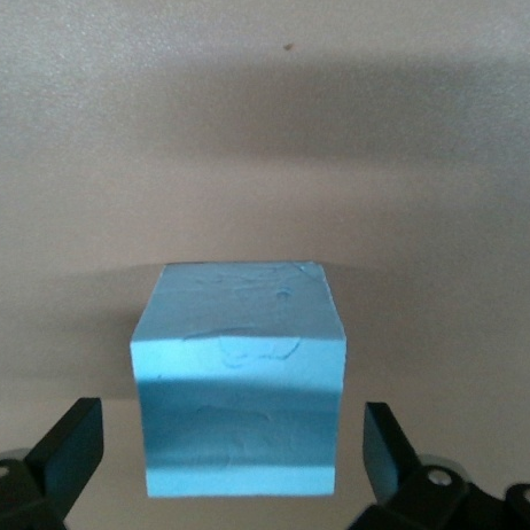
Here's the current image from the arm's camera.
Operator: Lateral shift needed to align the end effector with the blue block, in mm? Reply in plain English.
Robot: Laterally, the blue block lies away from the gripper tips by 3 mm to the right.
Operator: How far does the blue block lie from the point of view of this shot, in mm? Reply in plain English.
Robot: The blue block sits 120 mm from the camera.
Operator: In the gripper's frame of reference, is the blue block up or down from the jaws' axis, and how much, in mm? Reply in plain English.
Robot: The gripper-frame vertical offset from the gripper line to the blue block comes out to 35 mm up.
